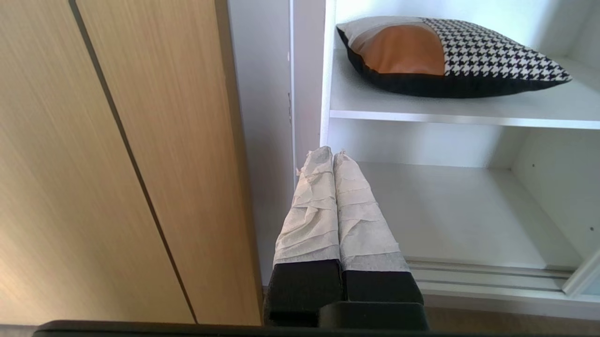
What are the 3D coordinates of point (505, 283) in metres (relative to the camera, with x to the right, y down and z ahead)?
(0.562, 0.311, 0.837)

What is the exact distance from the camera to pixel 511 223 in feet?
3.229

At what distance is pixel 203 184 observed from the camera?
1.593ft

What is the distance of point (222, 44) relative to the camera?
0.361 metres

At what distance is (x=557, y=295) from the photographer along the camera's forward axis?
0.822 m

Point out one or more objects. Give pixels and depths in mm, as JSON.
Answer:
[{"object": "wooden door", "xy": [117, 164], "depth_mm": 468}, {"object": "pillow", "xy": [446, 56], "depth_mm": 635}]

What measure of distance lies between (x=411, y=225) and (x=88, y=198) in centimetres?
85.9

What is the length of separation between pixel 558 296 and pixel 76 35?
117.2 centimetres

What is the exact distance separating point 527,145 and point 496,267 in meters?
0.524

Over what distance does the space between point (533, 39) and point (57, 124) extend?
1230 millimetres

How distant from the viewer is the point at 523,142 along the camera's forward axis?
1149 millimetres

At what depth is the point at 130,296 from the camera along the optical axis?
68.1 cm

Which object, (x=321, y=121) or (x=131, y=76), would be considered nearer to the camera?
(x=131, y=76)

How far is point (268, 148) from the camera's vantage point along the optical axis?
56.6 centimetres

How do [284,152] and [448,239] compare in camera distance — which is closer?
[284,152]

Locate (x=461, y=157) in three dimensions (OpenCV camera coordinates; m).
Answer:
(0.637, -0.055, 1.218)

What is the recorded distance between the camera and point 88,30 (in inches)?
13.78

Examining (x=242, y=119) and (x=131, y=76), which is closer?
(x=131, y=76)
